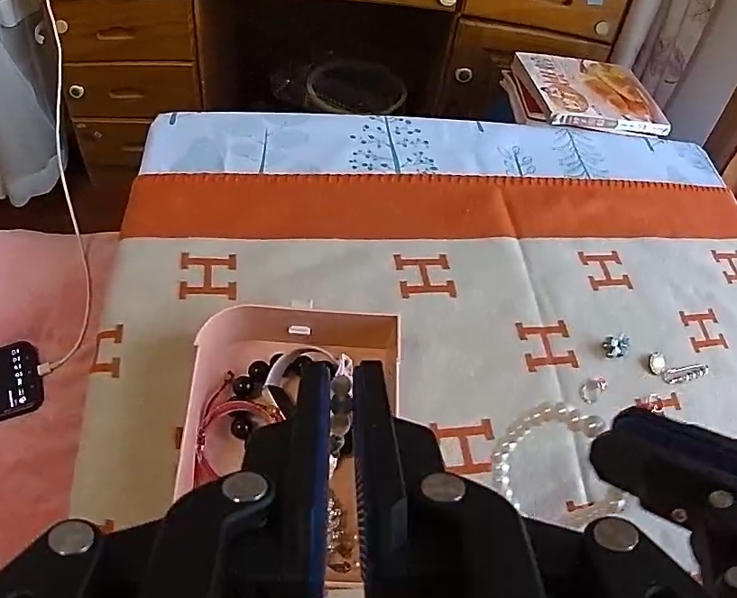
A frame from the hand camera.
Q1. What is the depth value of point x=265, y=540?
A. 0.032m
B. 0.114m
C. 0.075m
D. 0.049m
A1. C

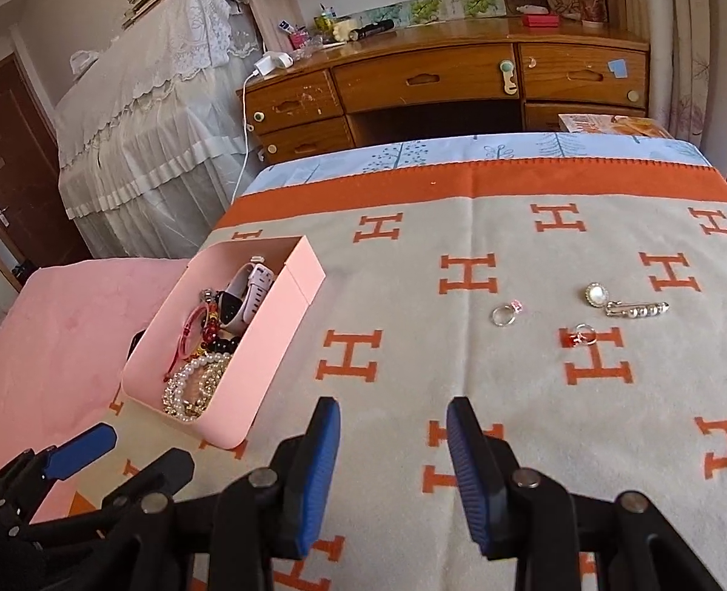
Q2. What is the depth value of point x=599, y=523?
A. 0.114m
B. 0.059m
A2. B

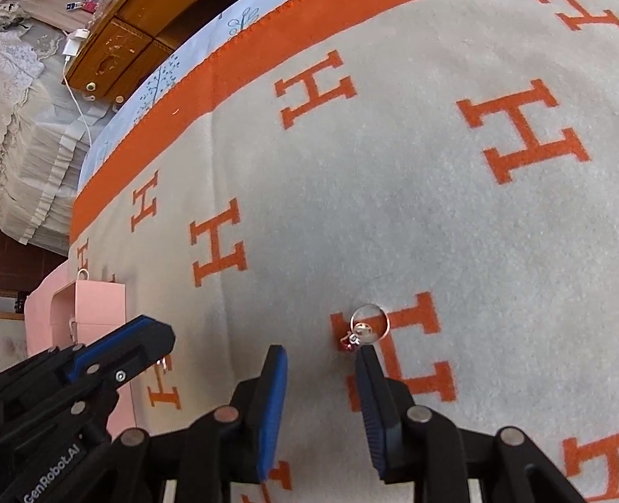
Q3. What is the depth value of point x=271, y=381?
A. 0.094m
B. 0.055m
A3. A

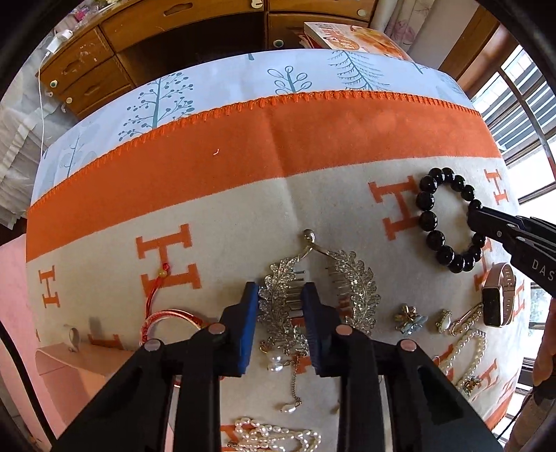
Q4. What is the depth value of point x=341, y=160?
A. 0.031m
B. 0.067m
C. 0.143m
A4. C

